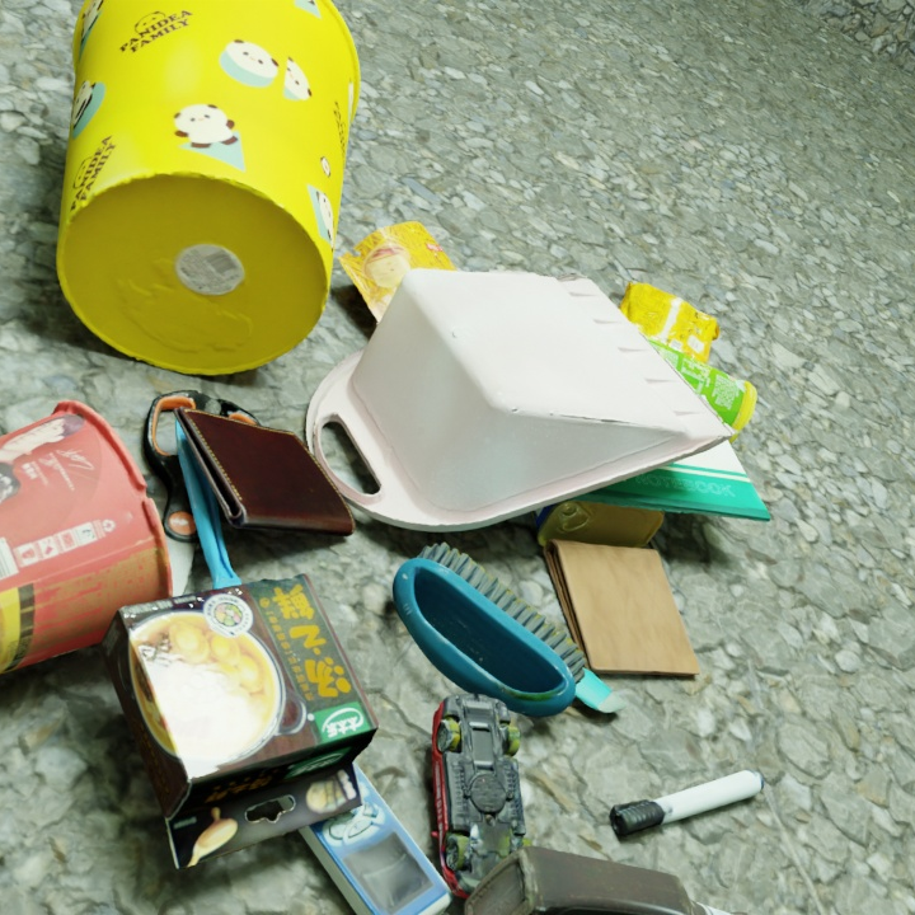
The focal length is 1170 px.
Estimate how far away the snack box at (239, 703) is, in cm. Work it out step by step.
Endpoints: (199, 591), (283, 834)
Actual size ≈ 13.5 cm
Size in the image = √((283 - 199)² + (834 - 591)²) = 257 px
Distance = focal length · actual size / size in the image = 1170 · 13.5 / 257 = 61.5 cm
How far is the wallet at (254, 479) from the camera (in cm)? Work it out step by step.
Endpoints: (177, 410), (351, 533)
Actual size ≈ 14.1 cm
Size in the image = √((351 - 177)² + (533 - 410)²) = 213 px
Distance = focal length · actual size / size in the image = 1170 · 14.1 / 213 = 77.5 cm
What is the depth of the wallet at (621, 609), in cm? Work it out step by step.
Endpoints: (546, 546), (698, 674)
Actual size ≈ 14.9 cm
Size in the image = √((698 - 546)² + (674 - 546)²) = 199 px
Distance = focal length · actual size / size in the image = 1170 · 14.9 / 199 = 87.6 cm
